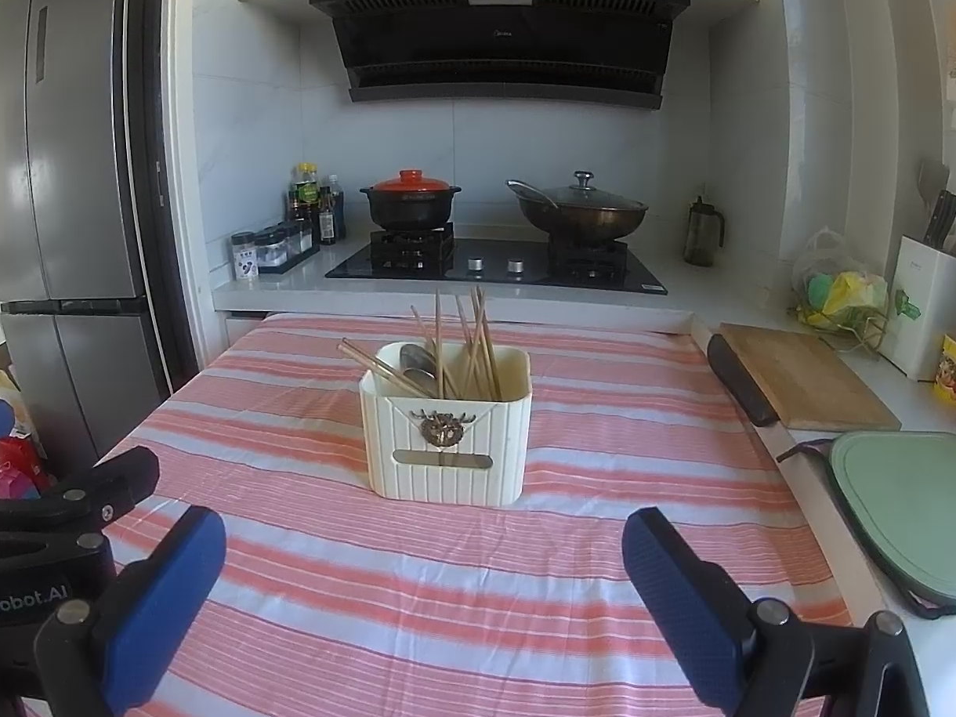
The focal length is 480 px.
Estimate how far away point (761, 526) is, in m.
0.401
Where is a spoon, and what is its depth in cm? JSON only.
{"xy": [418, 364], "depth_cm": 54.3}
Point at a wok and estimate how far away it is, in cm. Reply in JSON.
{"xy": [583, 211], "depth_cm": 96.9}
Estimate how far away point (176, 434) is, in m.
0.594
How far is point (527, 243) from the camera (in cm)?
134.3
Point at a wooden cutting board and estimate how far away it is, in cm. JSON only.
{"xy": [806, 384], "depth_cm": 51.8}
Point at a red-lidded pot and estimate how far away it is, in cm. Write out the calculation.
Pixel: (411, 200)
Edge pixels: (368, 199), (453, 199)
Size in pixels = 453 − 368 = 85 px
True size ≈ 20.8 cm
Distance from the camera = focal length × true size ÷ size in pixels = 480 × 20.8 ÷ 85 = 117.5 cm
